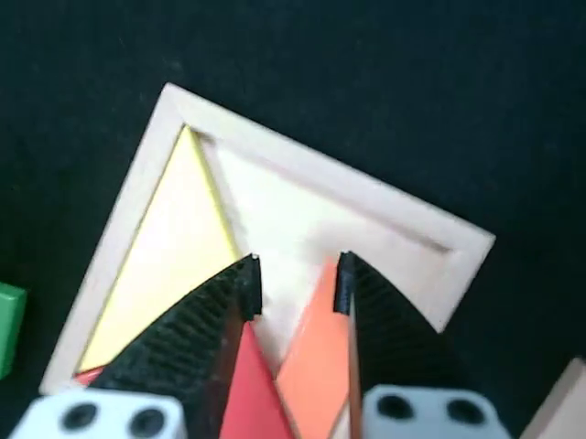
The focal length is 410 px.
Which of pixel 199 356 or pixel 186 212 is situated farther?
pixel 186 212

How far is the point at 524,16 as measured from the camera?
0.144 m

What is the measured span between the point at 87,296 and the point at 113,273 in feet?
0.046

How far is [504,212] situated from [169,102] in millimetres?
126

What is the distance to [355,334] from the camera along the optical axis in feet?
0.315

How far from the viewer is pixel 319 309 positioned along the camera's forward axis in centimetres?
15.4

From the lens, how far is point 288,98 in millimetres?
150

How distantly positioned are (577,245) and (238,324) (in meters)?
0.127

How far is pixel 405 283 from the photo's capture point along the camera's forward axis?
0.155 meters

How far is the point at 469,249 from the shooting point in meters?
0.153

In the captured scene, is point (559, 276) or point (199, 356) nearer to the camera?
point (199, 356)

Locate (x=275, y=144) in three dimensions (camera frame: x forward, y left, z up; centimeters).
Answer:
(14.9, 0.5, 2.5)

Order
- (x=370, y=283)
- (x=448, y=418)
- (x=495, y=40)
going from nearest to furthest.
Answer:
(x=448, y=418)
(x=370, y=283)
(x=495, y=40)

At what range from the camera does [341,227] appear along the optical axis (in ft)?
0.502

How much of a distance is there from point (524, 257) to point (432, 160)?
0.162 ft

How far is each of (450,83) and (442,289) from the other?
0.245 ft

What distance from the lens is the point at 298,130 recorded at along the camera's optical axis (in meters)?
0.151

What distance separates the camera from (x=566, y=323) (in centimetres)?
15.6

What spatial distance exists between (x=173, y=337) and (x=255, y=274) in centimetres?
3.6

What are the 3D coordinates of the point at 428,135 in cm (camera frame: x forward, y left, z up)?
(15.0, -5.1, 2.8)

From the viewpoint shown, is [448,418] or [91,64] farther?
[91,64]

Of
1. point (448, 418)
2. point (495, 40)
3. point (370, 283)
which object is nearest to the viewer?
point (448, 418)

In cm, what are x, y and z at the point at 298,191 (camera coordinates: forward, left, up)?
(15.2, -0.4, 0.8)
